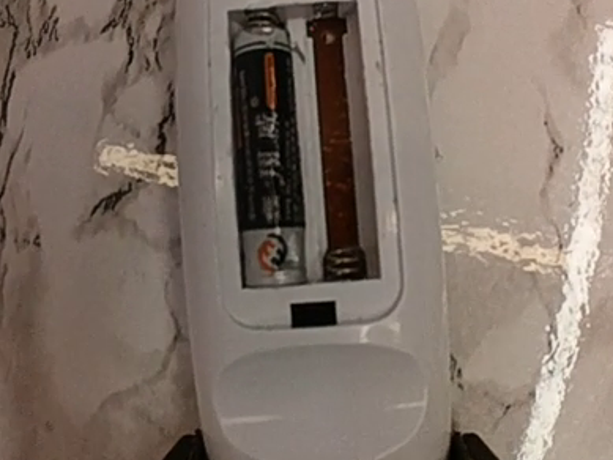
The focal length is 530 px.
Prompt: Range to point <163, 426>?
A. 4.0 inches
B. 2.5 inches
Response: A.

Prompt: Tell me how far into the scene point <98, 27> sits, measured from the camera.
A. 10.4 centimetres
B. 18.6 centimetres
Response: A.

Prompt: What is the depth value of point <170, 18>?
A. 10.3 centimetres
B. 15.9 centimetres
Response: A.

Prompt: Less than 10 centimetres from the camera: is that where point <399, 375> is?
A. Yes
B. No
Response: A.

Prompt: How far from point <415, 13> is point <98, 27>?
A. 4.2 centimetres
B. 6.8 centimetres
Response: B.

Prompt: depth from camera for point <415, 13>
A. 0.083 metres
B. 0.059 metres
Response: A.

